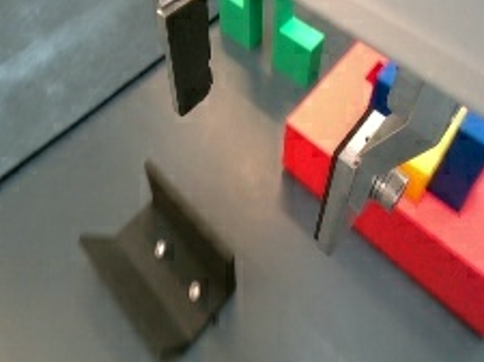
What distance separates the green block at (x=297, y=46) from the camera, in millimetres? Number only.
419
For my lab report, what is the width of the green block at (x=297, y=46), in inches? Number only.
2.4
